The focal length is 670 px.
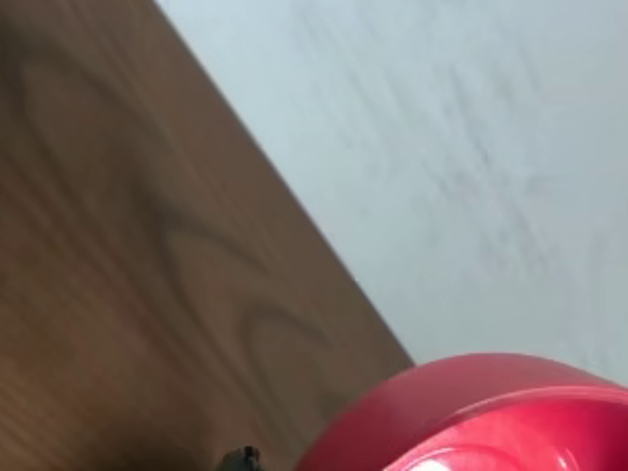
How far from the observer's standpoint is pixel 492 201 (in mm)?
429

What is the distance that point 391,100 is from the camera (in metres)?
0.391

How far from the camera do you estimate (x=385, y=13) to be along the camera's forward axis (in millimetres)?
350

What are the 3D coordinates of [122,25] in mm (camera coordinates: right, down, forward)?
(-104, -114, 364)

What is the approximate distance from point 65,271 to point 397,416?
0.260m

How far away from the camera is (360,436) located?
8.7cm

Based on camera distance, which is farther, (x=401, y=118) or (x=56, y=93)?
(x=401, y=118)

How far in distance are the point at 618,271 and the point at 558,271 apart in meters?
0.037

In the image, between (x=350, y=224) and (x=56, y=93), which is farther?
(x=350, y=224)

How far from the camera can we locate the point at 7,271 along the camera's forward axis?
28.8 centimetres

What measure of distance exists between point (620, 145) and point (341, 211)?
0.607 feet

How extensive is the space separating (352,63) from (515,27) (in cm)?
8.9

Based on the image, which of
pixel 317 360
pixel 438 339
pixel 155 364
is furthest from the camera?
pixel 438 339

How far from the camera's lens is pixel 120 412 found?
329mm

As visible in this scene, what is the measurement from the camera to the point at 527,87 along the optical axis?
1.184 ft

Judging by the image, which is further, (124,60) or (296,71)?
(296,71)

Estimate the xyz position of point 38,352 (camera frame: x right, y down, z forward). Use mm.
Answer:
(-124, 52, 295)

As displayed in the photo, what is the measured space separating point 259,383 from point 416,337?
7.73 inches

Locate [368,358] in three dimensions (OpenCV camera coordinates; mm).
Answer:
(44, 99, 538)

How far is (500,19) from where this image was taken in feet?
1.101

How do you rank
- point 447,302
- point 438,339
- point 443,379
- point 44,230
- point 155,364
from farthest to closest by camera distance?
1. point 438,339
2. point 447,302
3. point 155,364
4. point 44,230
5. point 443,379

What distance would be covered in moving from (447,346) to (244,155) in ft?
0.830

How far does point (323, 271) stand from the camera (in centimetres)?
50.0
